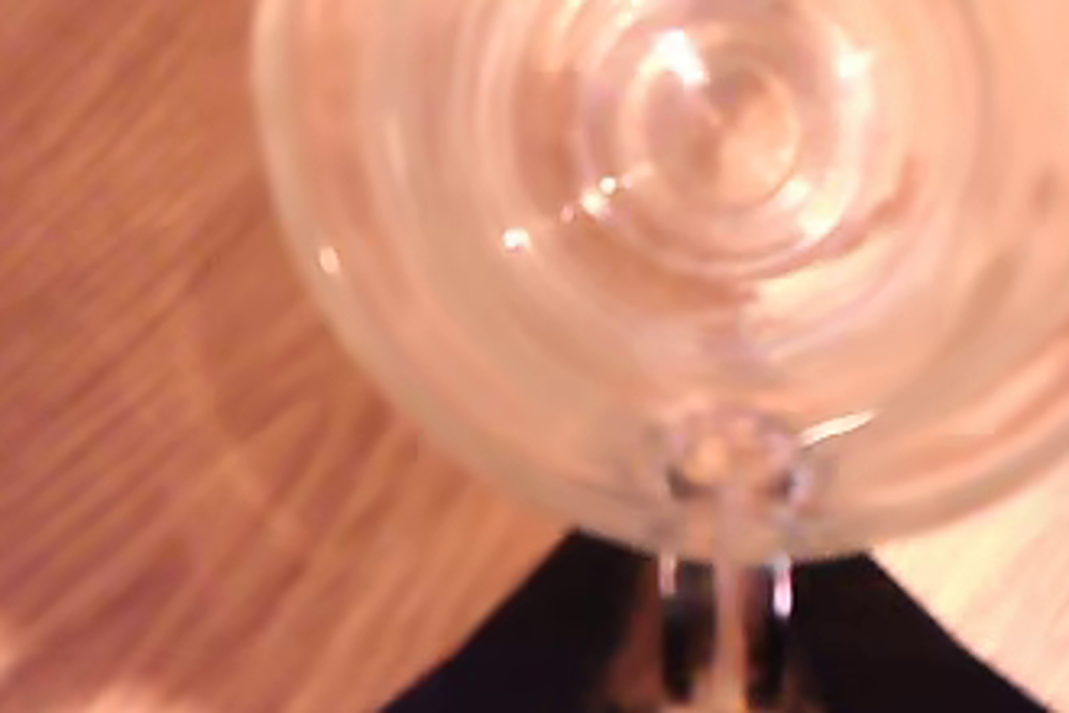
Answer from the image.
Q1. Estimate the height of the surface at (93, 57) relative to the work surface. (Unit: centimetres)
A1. It's 0.0 cm up.

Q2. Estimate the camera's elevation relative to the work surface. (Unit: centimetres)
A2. The camera is at 20.5 cm.

